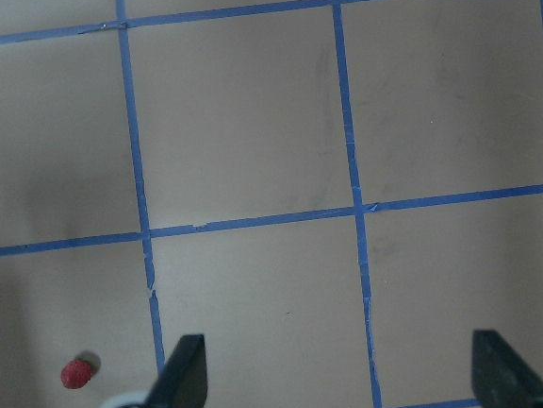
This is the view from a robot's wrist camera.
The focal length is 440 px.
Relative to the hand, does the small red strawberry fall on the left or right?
Left
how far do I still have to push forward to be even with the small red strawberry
Approximately 11.6in
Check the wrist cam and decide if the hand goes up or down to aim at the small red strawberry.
Down
